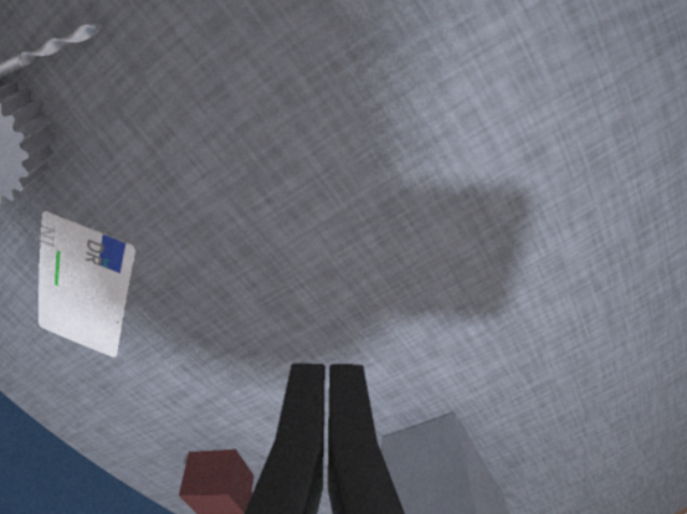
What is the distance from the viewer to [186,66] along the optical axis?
0.543 ft

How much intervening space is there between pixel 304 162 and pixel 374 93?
0.133 feet

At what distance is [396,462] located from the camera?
271mm

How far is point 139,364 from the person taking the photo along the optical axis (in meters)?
0.26

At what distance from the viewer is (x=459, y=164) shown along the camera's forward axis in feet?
0.63

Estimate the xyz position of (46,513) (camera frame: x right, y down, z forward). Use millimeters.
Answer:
(-443, 390, 524)

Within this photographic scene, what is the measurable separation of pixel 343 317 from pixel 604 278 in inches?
5.68

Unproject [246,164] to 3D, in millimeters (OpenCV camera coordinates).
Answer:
(-41, -39, 189)

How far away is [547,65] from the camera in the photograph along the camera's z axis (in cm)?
16.7

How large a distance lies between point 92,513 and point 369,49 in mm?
778

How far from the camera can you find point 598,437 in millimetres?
314

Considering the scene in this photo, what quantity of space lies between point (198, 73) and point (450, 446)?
243 mm

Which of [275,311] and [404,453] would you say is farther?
[404,453]

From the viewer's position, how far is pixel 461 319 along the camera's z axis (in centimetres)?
23.8

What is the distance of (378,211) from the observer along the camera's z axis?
0.20m
